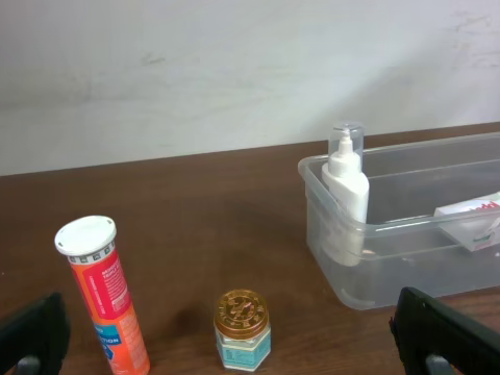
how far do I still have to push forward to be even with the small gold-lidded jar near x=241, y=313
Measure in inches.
4.3
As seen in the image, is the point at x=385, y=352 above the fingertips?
no
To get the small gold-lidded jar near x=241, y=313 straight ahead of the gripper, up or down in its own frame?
down
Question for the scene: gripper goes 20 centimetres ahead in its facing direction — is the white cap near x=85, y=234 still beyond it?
no
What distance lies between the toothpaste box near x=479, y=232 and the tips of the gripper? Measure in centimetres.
24.9
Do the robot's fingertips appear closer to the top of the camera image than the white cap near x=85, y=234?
no
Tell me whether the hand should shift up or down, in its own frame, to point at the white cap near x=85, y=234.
down
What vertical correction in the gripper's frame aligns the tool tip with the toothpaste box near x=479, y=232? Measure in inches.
2.8 down
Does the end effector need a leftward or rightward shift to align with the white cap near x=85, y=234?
left
